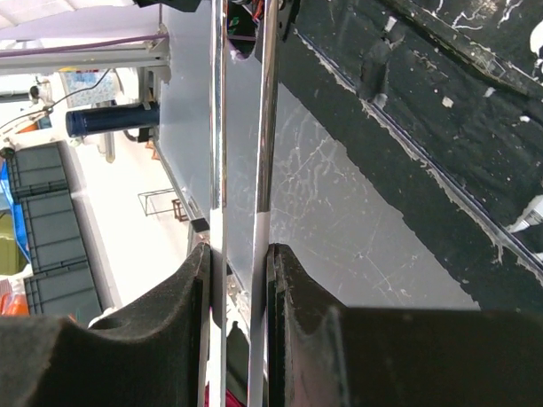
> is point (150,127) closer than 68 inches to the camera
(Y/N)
Y.
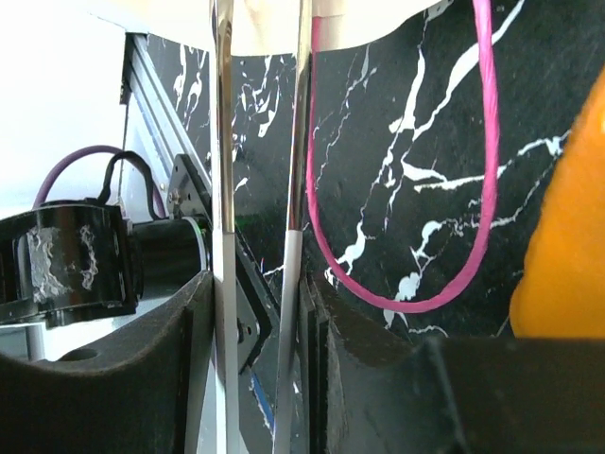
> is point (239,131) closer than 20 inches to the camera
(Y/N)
Y.
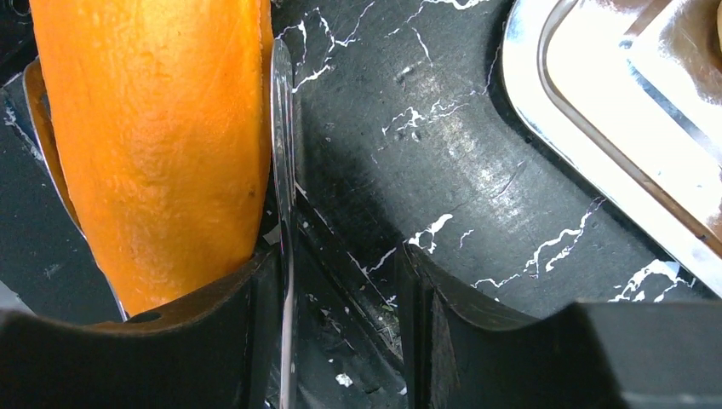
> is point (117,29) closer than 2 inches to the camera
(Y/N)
N.
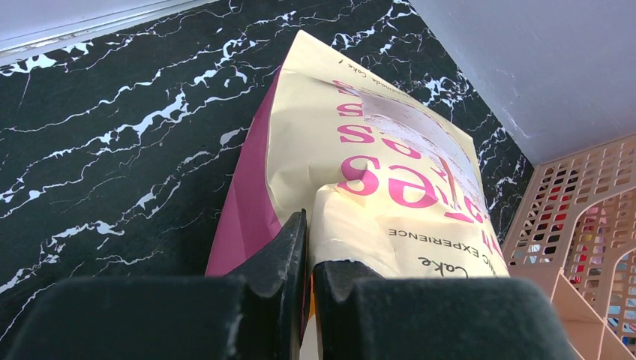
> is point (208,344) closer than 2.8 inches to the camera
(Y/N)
Y.
